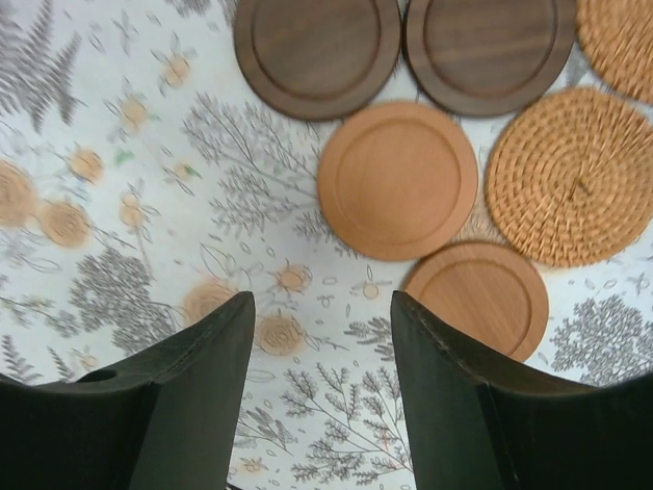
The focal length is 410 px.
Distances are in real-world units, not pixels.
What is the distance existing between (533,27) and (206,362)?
23.0cm

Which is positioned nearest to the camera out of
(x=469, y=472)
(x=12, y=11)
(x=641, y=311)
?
(x=469, y=472)

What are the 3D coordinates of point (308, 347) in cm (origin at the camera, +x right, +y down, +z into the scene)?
(-1.1, 6.5, 25.8)

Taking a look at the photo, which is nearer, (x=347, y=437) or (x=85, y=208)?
(x=85, y=208)

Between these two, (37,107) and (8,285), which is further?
(8,285)

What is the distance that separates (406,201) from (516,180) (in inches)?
2.46

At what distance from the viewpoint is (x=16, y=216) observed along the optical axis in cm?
24.7

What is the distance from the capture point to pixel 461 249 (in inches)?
9.27

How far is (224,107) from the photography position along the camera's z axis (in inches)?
9.10

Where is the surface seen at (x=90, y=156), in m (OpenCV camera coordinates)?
(-0.139, -0.052, 0.239)

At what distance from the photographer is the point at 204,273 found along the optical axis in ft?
0.821

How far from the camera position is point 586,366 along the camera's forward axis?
255 mm

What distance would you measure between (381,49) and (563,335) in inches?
7.94

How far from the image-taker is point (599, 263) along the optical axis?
242mm

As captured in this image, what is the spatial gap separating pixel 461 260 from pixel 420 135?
0.075 metres

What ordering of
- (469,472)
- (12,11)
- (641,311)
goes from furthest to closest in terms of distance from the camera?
(641,311) → (12,11) → (469,472)

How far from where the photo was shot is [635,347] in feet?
0.825

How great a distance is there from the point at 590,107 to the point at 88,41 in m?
0.279

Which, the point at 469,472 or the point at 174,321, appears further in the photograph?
the point at 174,321

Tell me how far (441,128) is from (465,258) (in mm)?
75

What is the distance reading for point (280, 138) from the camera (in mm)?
234

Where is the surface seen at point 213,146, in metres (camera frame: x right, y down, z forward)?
(-0.065, -0.057, 0.235)

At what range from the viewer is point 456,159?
226 mm
